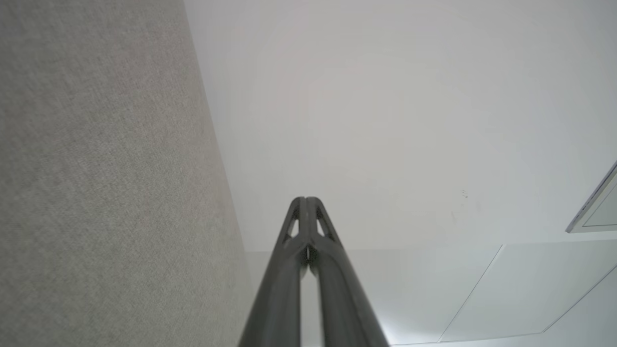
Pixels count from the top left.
Operator: the depth at the surface at (114,209)? Round it.
Robot: 18cm.
Operator: The surface at (152,47) vs the surface at (126,186): is the first one farther from the camera? Reply YES or NO.
Robot: YES.
Operator: What's the camera's distance to the surface at (136,303)? Round it.
Robot: 20cm.
Operator: the depth at the surface at (81,66)? Round it.
Robot: 15cm.
Operator: Say the depth of the surface at (29,116). Round it.
Robot: 12cm.
Operator: How far does the surface at (46,89) lie from the point of view of this shot? Round it.
Robot: 13cm.
